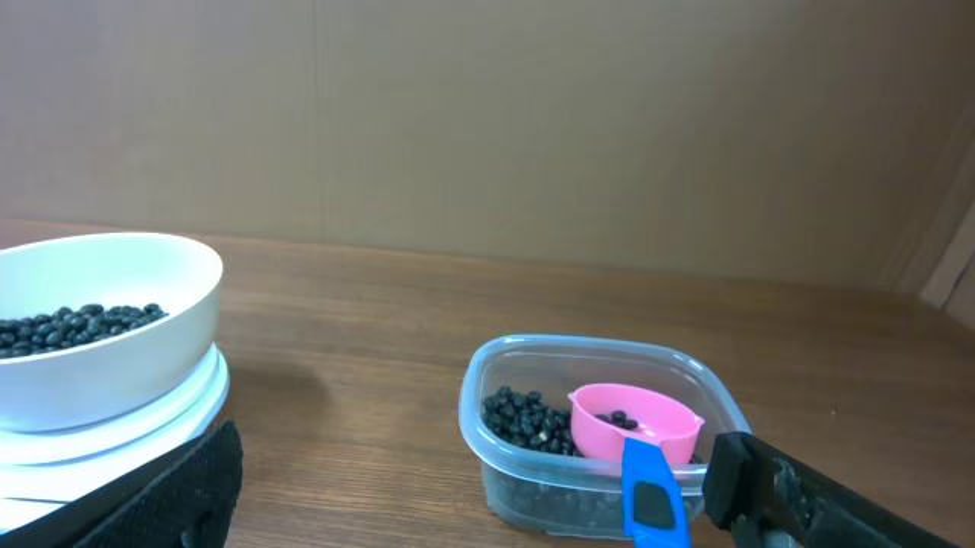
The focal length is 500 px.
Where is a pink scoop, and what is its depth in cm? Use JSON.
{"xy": [607, 398], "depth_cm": 32.5}
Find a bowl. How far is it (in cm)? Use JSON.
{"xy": [72, 387], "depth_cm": 25.2}
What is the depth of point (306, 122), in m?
0.577
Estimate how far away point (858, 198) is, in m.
0.588
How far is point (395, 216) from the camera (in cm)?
62.2
